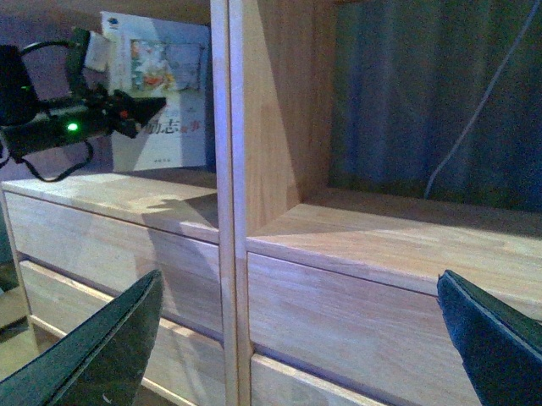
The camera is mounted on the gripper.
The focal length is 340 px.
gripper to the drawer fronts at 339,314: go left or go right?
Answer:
Right.
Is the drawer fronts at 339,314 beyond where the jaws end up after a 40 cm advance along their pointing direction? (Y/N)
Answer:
N
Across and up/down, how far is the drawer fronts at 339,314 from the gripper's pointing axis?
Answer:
6.8 cm right, 22.6 cm down.
